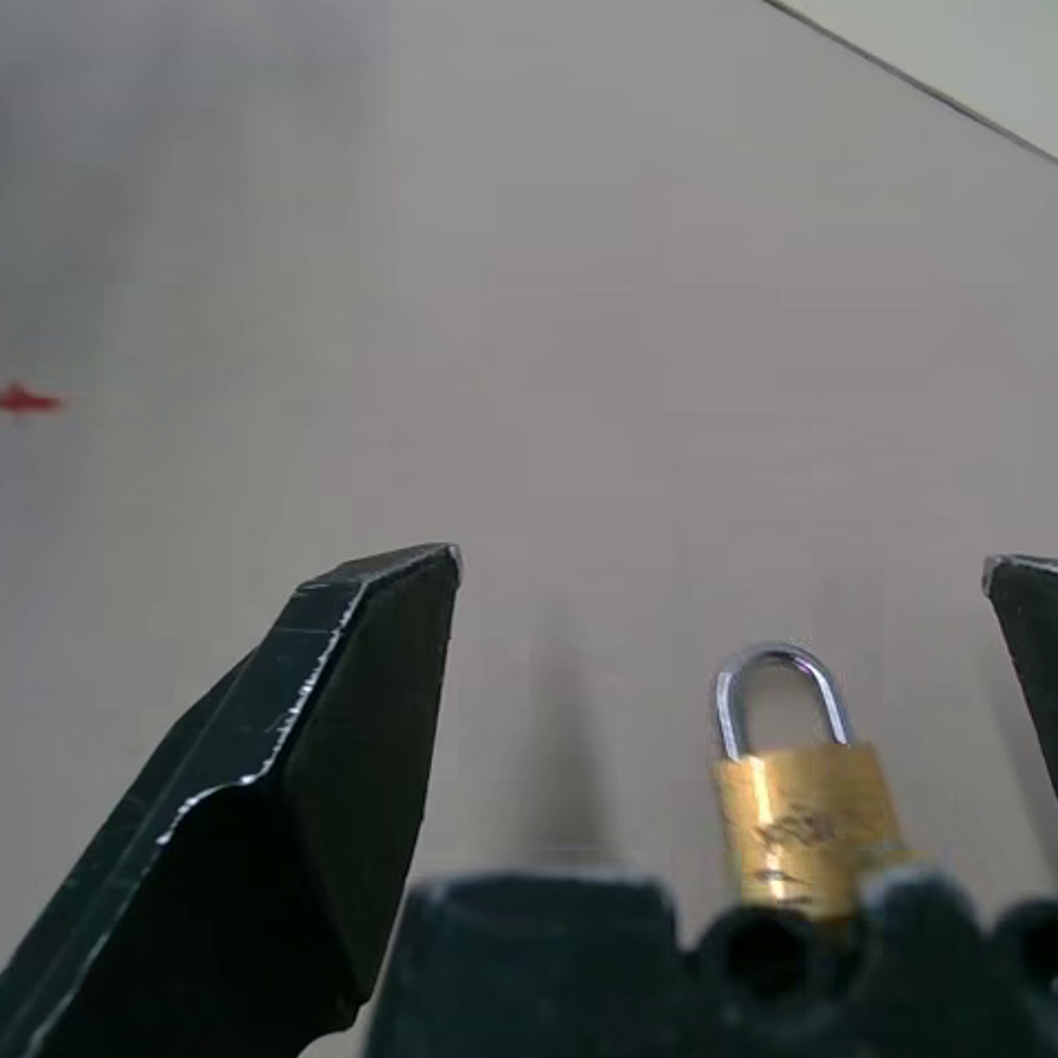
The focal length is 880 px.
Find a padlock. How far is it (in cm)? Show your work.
Location: (811, 820)
Endpoints: (722, 808), (875, 754)
Size in the image = sqrt((875 - 722)**2 + (808 - 754)**2) = 162 px
Real size ~ 2.4 cm
Depth = focal length * real size / size in the image = 880 * 2.4 / 162 = 13.0 cm
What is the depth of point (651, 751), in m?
0.14
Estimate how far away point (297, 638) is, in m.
0.07
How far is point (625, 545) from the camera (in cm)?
15.8
